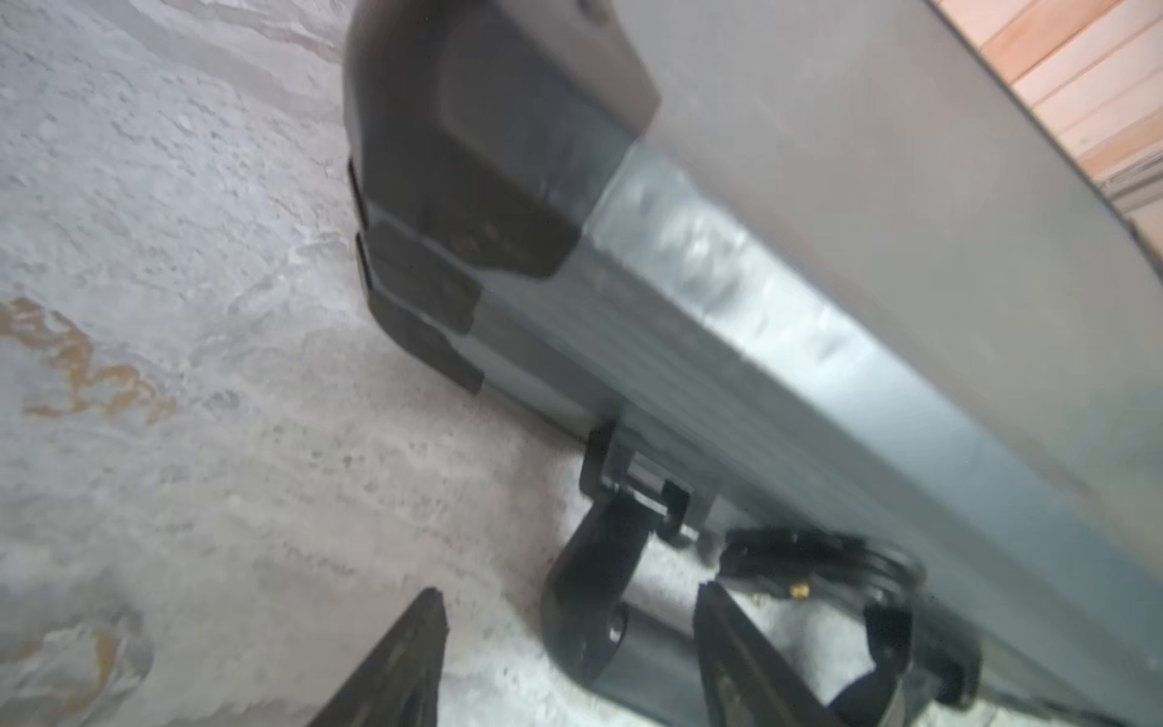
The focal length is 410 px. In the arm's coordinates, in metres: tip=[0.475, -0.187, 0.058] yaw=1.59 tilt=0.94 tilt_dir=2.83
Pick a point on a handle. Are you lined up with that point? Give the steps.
Handle: at (592, 567)
Where the gripper would land if it went straight down: (541, 596)
Gap right in the picture: about 0.012 m
Gap up in the picture: about 0.007 m
Picture right, in the arm's axes = (cos(yaw), sin(yaw)) = (cos(1.59), sin(1.59)) = (-0.019, 1.000)
Picture up, in the arm's axes = (-sin(yaw), cos(yaw)) = (-1.000, -0.019)
Move = gap right * picture right + gap up * picture up = 0.012 * (-0.019, 1.000) + 0.007 * (-1.000, -0.019) = (-0.007, 0.012) m
Target = tip + move = (0.475, -0.187) + (-0.007, 0.012) = (0.468, -0.175) m
Length of the move = sqrt((-0.007)^2 + 0.012^2) = 0.014 m
Lined up (within 0.02 m)? 0.014 < 0.02, so yes
